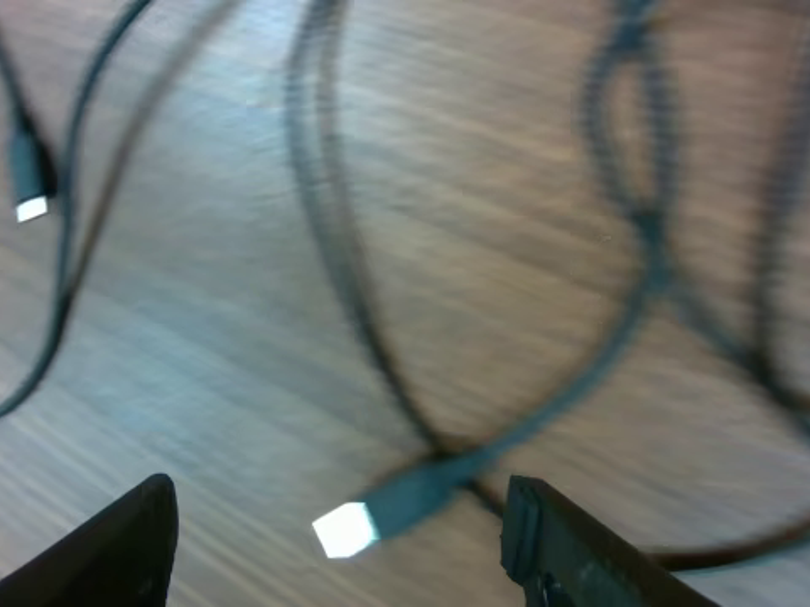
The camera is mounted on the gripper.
Range to the small plug near <29, 159>? About 18.9 cm
For my lab report, what is the width of the white-tipped plug near <345, 528>? About 1.5 cm
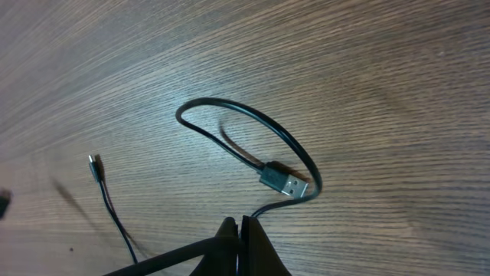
Range to the USB plug near <276, 179>? About 16.1 cm
For my lab report, what is the width of the USB plug near <276, 179>? About 1.4 cm
